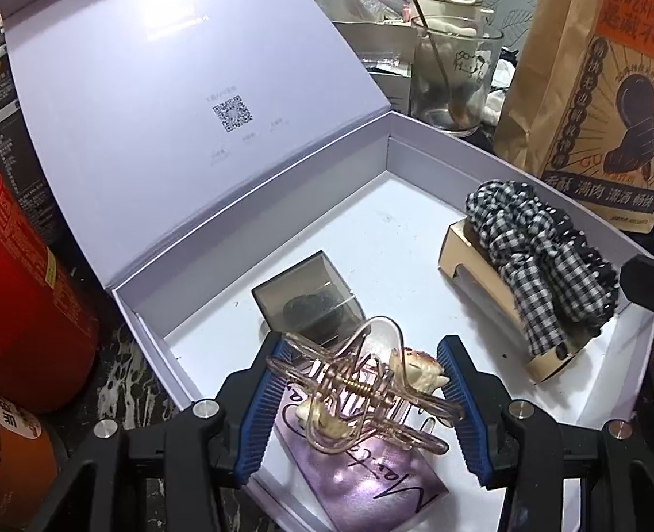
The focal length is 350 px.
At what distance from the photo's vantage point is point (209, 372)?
18.4cm

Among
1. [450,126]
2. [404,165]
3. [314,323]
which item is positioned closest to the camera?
[314,323]

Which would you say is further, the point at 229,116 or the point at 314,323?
the point at 229,116

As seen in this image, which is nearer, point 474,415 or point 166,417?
point 474,415

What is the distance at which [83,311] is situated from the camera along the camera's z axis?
18.6 centimetres

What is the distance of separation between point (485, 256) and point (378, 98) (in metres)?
0.140

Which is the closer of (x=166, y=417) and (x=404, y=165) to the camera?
(x=166, y=417)

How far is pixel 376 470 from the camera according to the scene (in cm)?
13.5

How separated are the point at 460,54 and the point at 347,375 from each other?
1.161 ft

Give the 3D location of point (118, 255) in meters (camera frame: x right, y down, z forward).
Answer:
(-0.106, -0.004, 0.157)

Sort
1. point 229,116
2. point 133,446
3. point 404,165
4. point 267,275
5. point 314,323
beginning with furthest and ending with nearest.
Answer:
1. point 404,165
2. point 267,275
3. point 229,116
4. point 314,323
5. point 133,446

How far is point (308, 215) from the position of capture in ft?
0.785

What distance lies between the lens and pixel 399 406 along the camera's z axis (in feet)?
0.306

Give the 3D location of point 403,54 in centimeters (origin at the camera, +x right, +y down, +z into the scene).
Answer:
(6.4, -18.5, 26.5)

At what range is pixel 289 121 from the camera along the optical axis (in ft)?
0.664

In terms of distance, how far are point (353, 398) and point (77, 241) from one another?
155 mm

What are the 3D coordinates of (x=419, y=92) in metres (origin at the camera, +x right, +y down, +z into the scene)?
(0.092, -0.177, 0.320)

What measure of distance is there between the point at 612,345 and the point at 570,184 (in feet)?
0.390

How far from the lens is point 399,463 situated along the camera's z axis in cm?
13.6

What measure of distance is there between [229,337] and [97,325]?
0.099 meters

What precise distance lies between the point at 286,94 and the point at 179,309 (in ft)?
0.480

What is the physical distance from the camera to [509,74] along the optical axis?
15.91 inches

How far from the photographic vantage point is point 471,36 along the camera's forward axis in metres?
0.292
